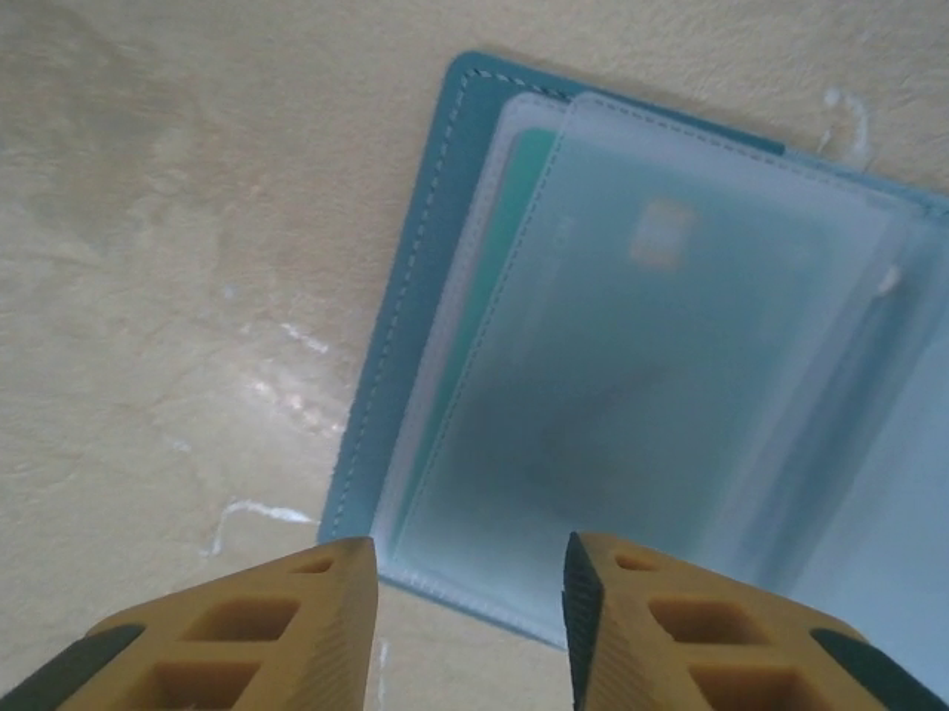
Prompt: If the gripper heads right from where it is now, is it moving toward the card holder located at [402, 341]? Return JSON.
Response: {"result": false}

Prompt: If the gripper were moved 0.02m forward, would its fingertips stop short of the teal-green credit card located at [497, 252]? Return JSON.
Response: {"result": true}

